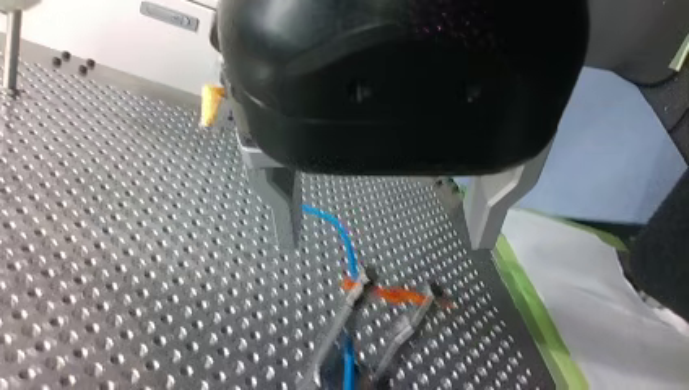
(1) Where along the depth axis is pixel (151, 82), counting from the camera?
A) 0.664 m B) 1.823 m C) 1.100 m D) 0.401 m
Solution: A)
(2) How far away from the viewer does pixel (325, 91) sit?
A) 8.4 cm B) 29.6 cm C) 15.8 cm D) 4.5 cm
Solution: A)
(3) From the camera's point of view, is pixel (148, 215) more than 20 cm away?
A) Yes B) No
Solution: A)
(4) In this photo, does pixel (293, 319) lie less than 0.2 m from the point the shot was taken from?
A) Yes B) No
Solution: B)
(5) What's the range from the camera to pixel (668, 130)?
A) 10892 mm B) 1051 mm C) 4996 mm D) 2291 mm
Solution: B)
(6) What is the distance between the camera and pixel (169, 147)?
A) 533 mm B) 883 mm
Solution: A)
